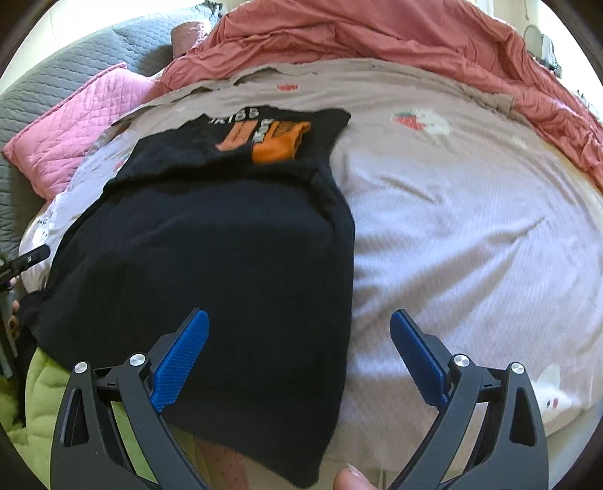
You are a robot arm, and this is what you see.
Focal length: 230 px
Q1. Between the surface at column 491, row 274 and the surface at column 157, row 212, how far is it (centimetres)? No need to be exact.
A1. 32 centimetres

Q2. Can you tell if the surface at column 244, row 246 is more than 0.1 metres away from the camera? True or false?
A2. true

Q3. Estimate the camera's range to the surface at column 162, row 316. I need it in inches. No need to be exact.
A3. 6 inches

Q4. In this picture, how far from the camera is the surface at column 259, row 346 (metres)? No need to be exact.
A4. 0.13 metres

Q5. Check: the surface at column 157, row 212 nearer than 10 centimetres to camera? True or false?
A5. false

